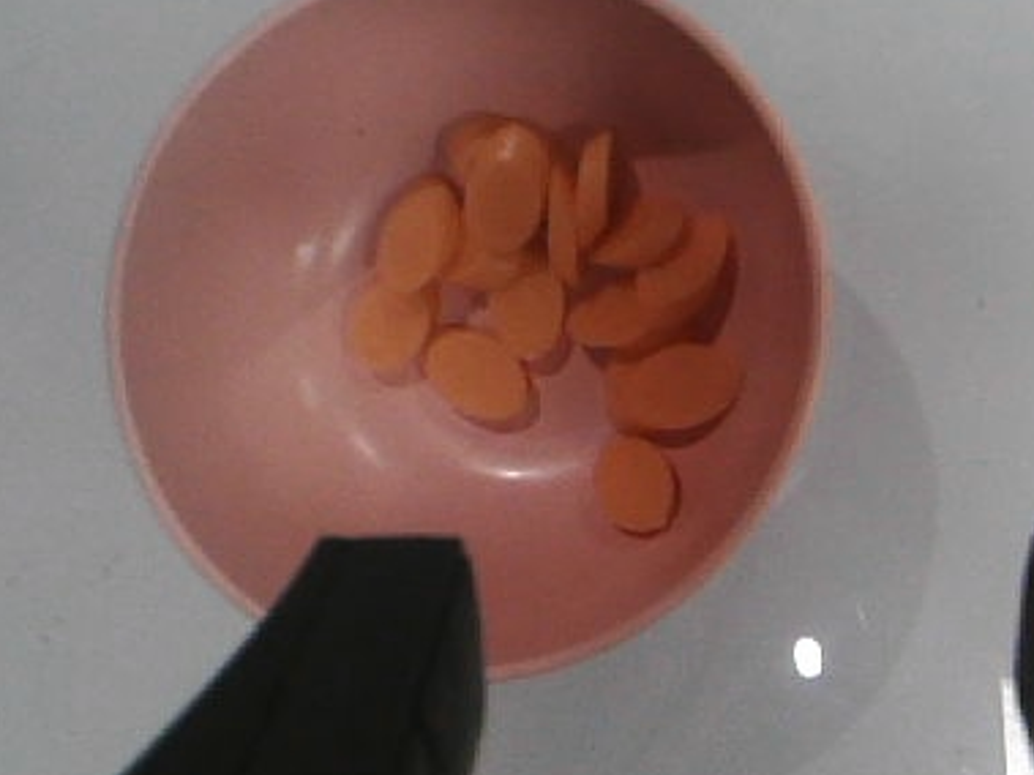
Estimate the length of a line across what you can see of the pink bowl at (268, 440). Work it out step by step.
Real span ≈ 13.9 cm
Edges: (129, 208), (814, 393)
Apparent span = √((814 − 129)² + (393 − 208)²) = 710 px
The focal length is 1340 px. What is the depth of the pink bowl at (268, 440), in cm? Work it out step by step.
Distance from the camera = focal length × real span ÷ apparent span = 1340 × 13.9 ÷ 710 = 26.2 cm
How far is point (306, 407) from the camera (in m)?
0.292
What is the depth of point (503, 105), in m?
0.291
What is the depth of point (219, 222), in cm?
28.0
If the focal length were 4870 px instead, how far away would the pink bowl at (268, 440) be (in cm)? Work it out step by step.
Distance from the camera = focal length × real span ÷ apparent span = 4870 × 13.9 ÷ 710 = 95.3 cm
